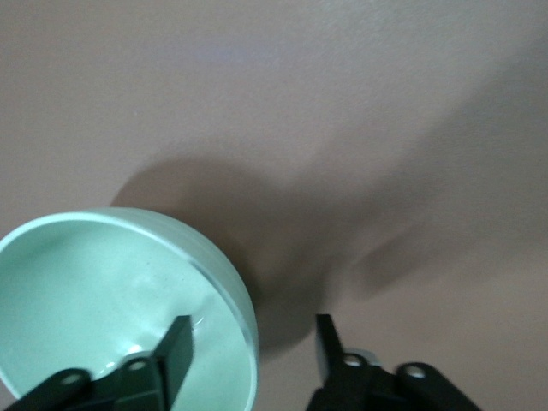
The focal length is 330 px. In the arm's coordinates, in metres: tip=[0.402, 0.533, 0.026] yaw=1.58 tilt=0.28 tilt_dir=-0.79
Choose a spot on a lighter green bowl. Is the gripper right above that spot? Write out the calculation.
Lighter green bowl: pixel (96, 282)
Spot straight below the gripper: (264, 300)
Offset right in the picture ≈ -0.084 m
Offset up in the picture ≈ 0.017 m
Picture right, in the arm's axes = (cos(yaw), sin(yaw)) = (cos(1.58), sin(1.58)) = (-0.009, 1.000)
Picture up, in the arm's axes = (-sin(yaw), cos(yaw)) = (-1.000, -0.009)
Move = offset right × picture right + offset up × picture up = -0.084 × (-0.009, 1.000) + 0.017 × (-1.000, -0.009) = (-0.016, -0.084) m
Goal = tip + move = (0.402, 0.533) + (-0.016, -0.084) = (0.386, 0.449) m
Length of the move = √((-0.016)² + (-0.084)²) = 0.086 m
Lined up (within 0.02 m)? 0.086 ≥ 0.02, so no
